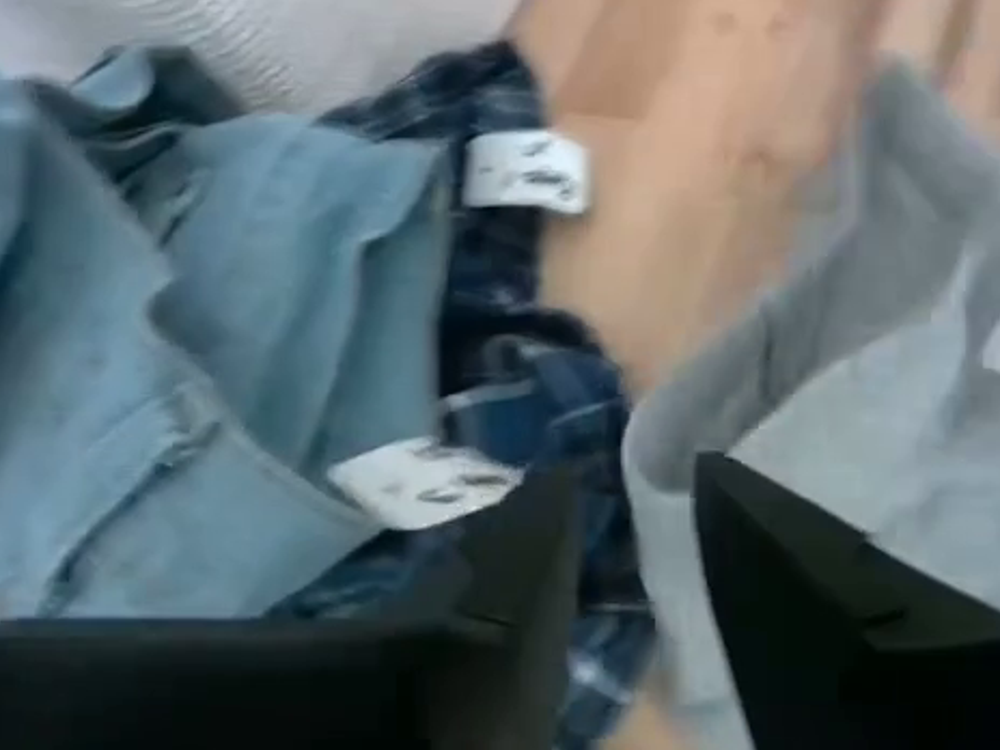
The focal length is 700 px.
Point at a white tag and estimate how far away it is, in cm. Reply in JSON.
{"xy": [524, 164], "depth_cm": 28.7}
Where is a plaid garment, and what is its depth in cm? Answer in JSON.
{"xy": [535, 404], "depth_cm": 21.6}
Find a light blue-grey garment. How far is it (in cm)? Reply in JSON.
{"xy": [990, 468], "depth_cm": 20.3}
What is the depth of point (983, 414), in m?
0.21
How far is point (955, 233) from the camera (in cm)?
23.3
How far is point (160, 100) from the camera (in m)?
0.22
